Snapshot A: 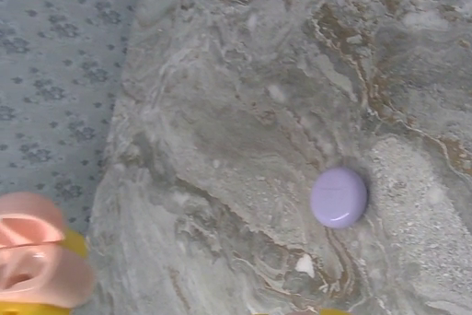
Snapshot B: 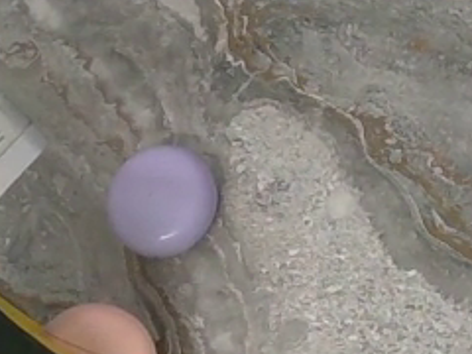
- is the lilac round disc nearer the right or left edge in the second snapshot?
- left
